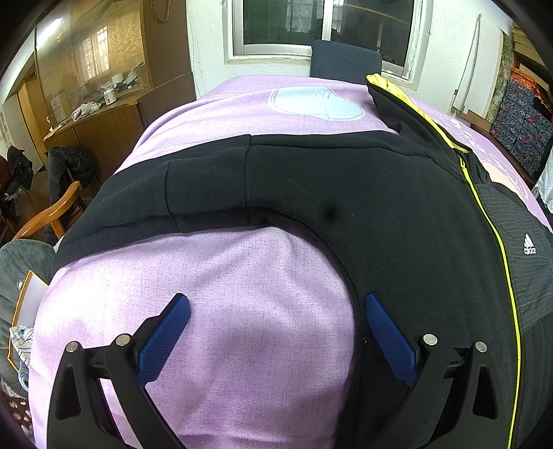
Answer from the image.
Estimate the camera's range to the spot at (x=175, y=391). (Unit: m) 0.077
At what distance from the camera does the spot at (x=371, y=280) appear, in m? 0.112
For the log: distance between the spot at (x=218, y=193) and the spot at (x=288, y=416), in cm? 13.2
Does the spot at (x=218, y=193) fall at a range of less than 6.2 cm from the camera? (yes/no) no
